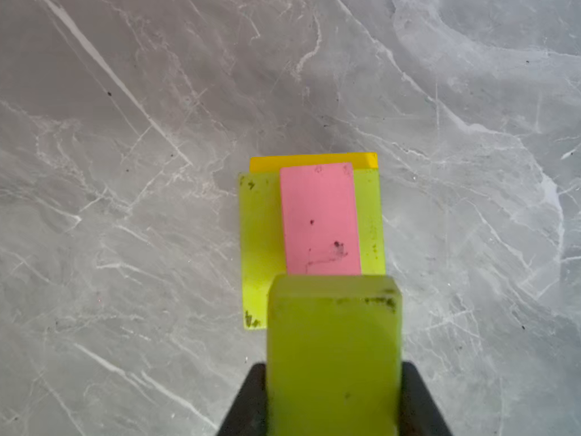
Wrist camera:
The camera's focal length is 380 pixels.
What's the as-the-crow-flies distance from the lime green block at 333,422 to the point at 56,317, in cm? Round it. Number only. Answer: 21
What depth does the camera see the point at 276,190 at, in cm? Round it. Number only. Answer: 16
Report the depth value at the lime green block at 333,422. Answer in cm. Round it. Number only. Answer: 9
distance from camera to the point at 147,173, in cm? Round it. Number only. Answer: 24
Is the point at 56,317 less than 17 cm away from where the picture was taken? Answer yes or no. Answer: no
